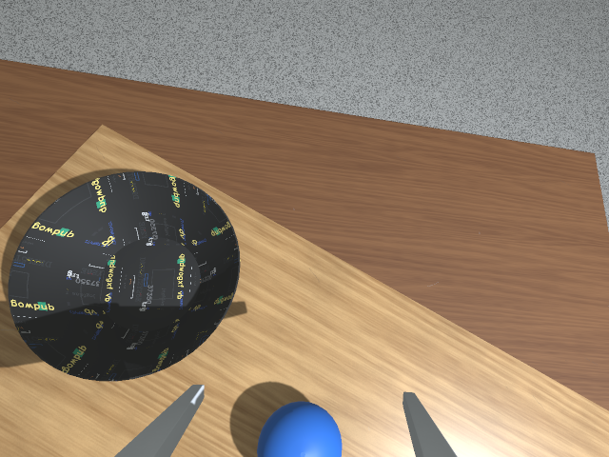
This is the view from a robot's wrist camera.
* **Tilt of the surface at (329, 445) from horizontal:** 40 deg
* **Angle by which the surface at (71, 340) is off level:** 55 deg
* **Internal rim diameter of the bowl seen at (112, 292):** 5.4in
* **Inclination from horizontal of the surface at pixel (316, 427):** 36 deg
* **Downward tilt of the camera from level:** 69 deg
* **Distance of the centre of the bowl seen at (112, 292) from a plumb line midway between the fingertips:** 5.2in
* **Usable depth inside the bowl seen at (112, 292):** 1.8in
